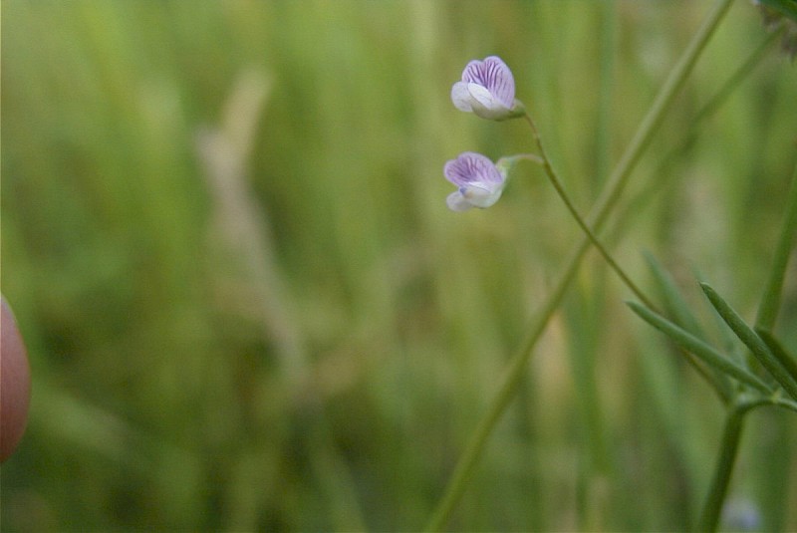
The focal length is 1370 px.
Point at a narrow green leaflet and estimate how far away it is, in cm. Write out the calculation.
Pixel: (698, 348)
Endpoints: (627, 302), (769, 393)
Size in pixels = √((769 - 627)² + (393 - 302)²) = 169 px
Real size ≈ 1.4 cm
Depth = focal length · real size / size in pixels = 1370 · 1.4 / 169 = 11.3 cm
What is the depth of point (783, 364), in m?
0.104
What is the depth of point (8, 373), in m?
0.107
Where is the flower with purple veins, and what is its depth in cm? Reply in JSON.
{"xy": [487, 90], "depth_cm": 11.4}
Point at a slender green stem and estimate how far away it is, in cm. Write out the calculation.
Pixel: (581, 220)
Endpoints: (525, 117), (651, 308)
Size in pixels = √((651 - 525)² + (308 - 117)²) = 229 px
Real size ≈ 1.9 cm
Depth = focal length · real size / size in pixels = 1370 · 1.9 / 229 = 11.4 cm
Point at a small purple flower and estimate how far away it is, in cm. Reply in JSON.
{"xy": [473, 181], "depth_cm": 11.5}
